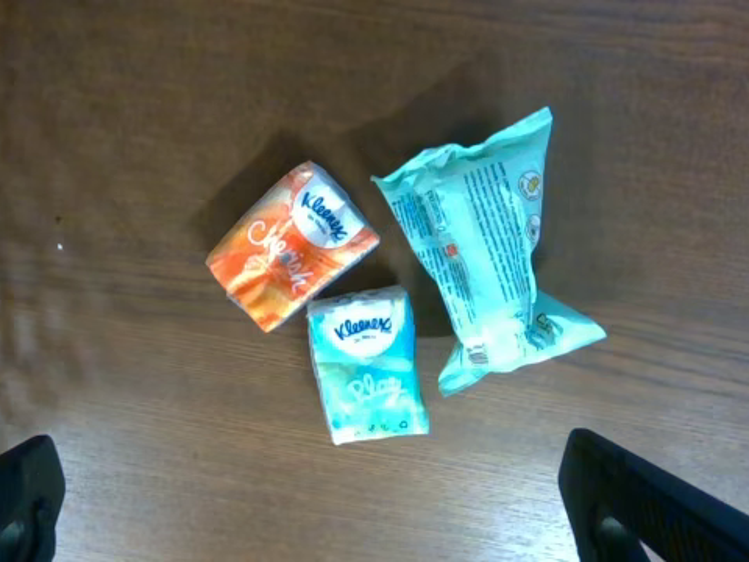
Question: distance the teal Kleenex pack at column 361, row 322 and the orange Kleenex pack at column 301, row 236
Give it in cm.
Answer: 5.2 cm

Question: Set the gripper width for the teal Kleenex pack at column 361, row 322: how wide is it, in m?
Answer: 0.050 m

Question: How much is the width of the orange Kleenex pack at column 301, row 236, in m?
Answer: 0.053 m

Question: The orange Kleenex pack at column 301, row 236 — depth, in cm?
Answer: 25.1 cm

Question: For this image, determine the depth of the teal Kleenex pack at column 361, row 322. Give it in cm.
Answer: 25.1 cm

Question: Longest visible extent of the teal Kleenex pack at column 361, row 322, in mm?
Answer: 75 mm

